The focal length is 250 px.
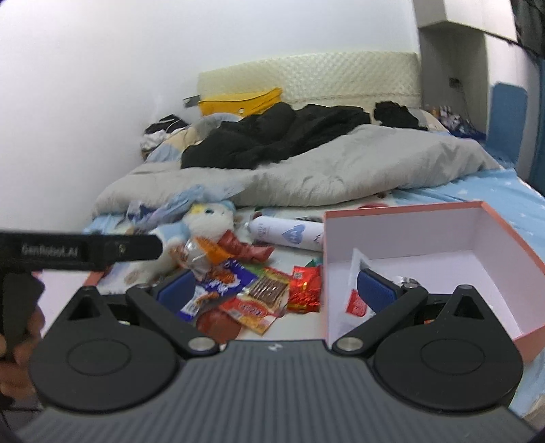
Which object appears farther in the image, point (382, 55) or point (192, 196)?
point (382, 55)

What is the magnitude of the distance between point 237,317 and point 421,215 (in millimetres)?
373

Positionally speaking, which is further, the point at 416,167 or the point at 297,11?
the point at 297,11

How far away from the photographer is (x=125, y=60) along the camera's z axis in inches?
58.06

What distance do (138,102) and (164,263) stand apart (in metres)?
1.840

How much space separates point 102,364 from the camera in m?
0.040

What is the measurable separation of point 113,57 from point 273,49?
1263mm

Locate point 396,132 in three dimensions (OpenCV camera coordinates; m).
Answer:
(0.469, -0.306, 0.880)

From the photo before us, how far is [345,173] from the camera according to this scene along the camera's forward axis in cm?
68.2

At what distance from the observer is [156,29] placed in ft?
5.460

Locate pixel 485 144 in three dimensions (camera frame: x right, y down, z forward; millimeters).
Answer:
(1542, -485, 1347)

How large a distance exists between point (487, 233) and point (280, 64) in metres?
1.843

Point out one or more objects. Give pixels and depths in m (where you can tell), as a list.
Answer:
- box (408,231): 0.432 m
- red-and-white packet (356,303)

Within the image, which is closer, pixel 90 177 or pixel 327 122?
pixel 327 122

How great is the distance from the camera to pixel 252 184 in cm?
68.8

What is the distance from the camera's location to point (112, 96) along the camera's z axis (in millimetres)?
1405

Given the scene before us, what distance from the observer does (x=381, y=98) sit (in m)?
1.724

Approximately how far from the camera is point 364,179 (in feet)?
2.112
